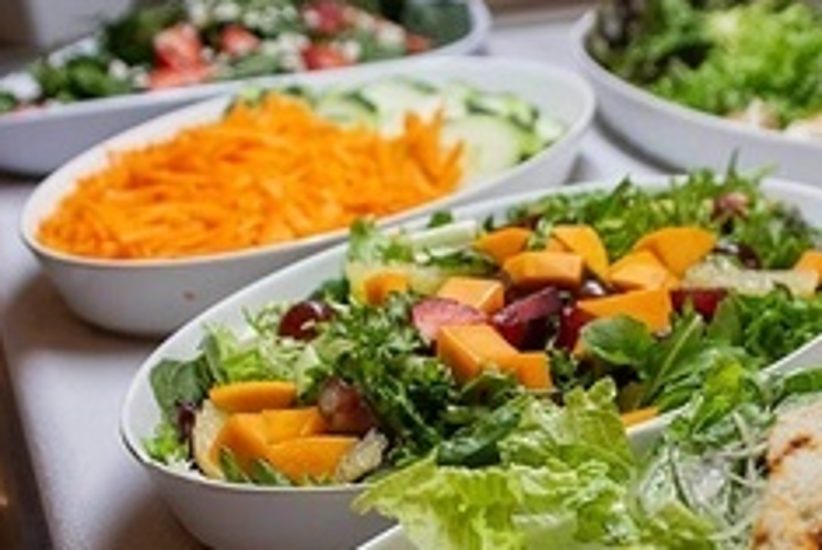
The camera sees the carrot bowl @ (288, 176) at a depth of 31.9 inches.
